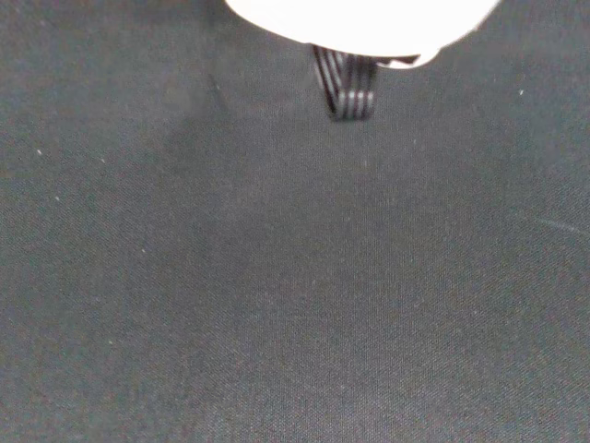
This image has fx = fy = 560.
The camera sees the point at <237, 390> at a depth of 0.19 meters.
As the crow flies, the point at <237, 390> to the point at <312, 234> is 0.06 meters.
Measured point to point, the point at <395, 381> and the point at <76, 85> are 0.16 meters apart.
